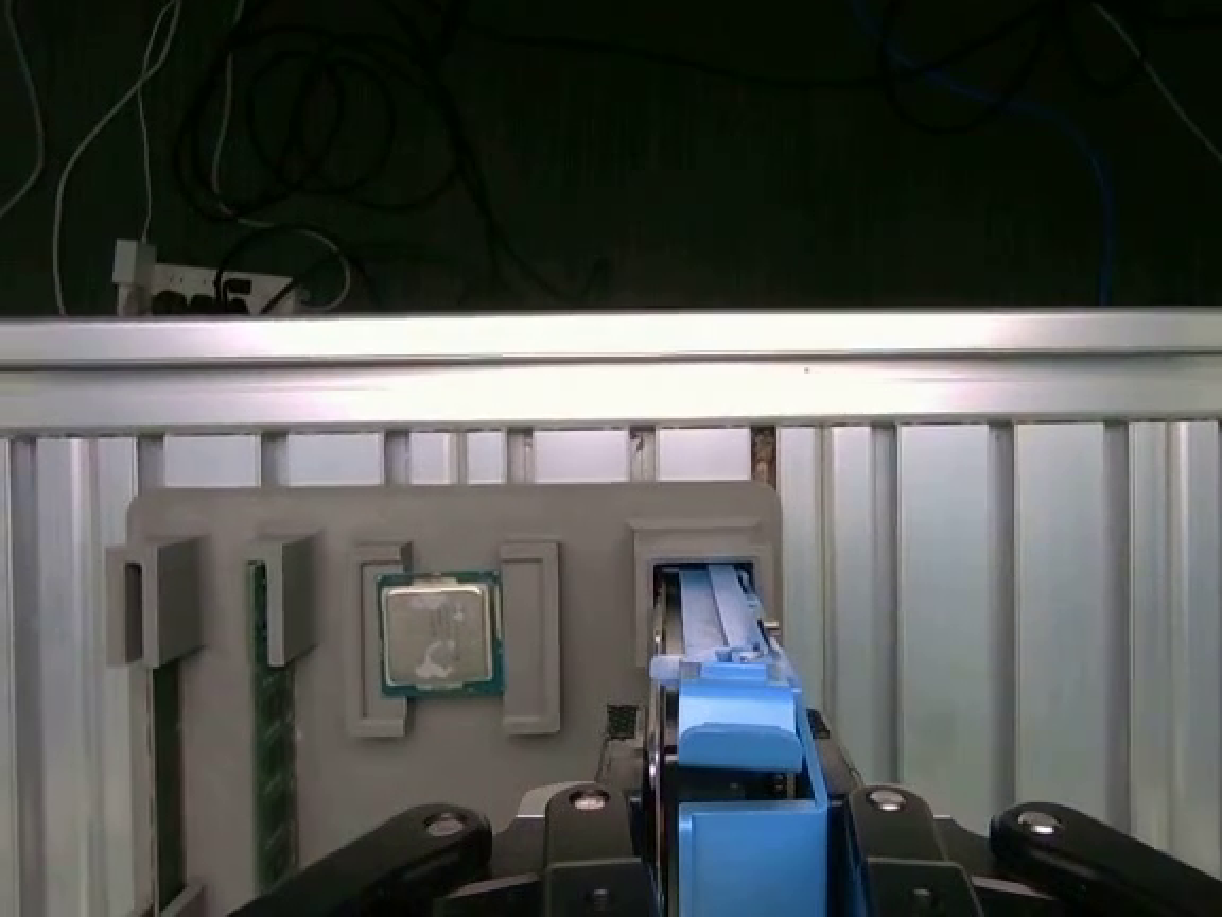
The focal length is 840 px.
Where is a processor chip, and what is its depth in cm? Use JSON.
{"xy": [440, 618], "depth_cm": 25.4}
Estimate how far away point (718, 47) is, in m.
1.09
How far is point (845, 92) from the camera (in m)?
1.10
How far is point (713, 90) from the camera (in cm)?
109.3
